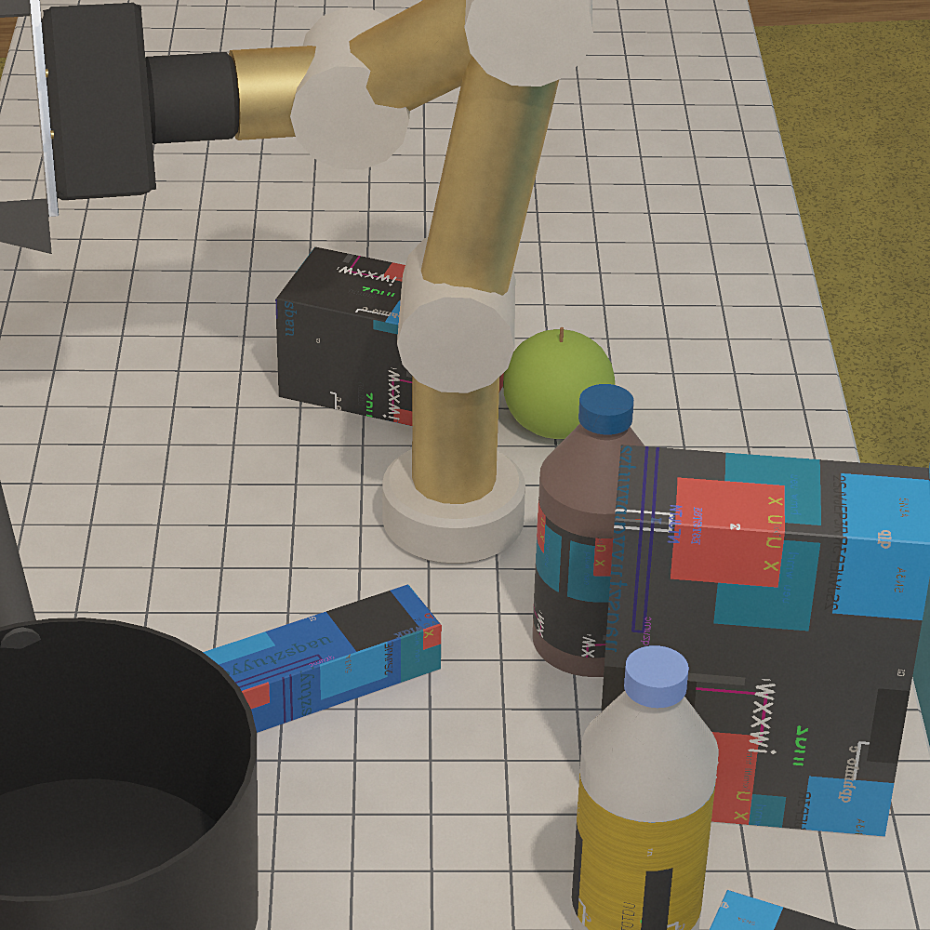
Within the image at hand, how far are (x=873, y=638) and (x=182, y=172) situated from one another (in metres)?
0.82

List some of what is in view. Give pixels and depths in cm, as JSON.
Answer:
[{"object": "box", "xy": [778, 619], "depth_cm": 124.6}]

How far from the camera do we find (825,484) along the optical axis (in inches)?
48.96

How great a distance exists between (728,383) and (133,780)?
535 millimetres

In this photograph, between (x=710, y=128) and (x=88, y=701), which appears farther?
(x=710, y=128)

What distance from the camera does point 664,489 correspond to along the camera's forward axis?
1.24m

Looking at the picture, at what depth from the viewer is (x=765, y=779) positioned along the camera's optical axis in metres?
1.31

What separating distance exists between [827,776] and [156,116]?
520 mm

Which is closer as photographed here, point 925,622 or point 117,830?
point 117,830

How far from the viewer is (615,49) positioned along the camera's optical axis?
6.738ft

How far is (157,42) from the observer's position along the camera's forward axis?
2049 millimetres

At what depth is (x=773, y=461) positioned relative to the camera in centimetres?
125.8

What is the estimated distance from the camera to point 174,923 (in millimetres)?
1172

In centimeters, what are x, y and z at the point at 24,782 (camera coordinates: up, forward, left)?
(-17.3, 134.0, 24.0)

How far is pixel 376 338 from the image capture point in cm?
158.9

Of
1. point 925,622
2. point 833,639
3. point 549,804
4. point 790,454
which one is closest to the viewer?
point 833,639

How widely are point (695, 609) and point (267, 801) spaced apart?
10.54 inches

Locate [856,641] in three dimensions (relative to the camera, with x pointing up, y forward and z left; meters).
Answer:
(-0.090, 1.249, -0.199)
